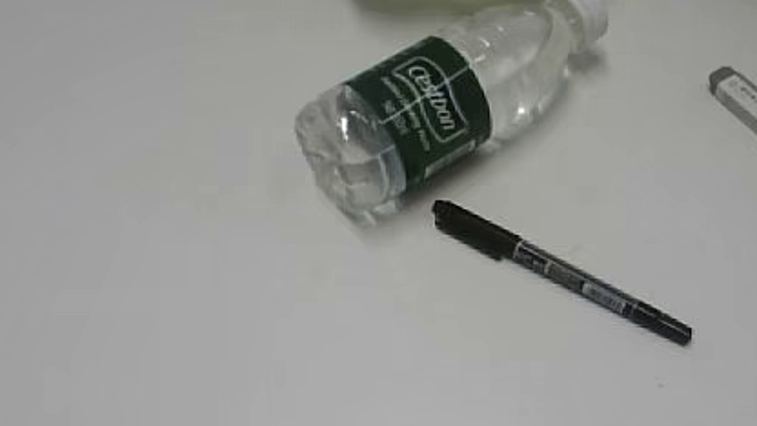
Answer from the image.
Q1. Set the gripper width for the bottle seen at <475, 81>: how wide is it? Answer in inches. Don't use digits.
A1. Two inches

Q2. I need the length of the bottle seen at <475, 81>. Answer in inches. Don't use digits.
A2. Seven inches

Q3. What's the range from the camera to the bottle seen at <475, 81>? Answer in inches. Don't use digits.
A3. Seventeen inches

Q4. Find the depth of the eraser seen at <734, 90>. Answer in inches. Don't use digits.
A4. Nineteen inches

